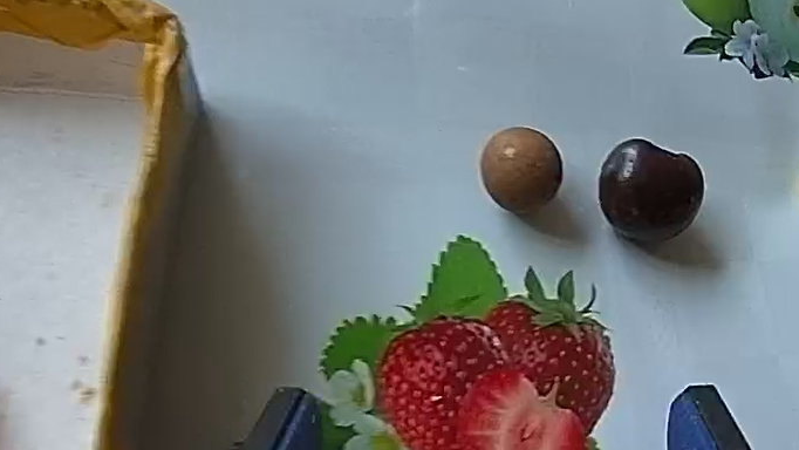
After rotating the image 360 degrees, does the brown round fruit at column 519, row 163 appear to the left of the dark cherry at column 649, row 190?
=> yes
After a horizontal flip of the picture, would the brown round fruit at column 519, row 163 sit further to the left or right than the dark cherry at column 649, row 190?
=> right
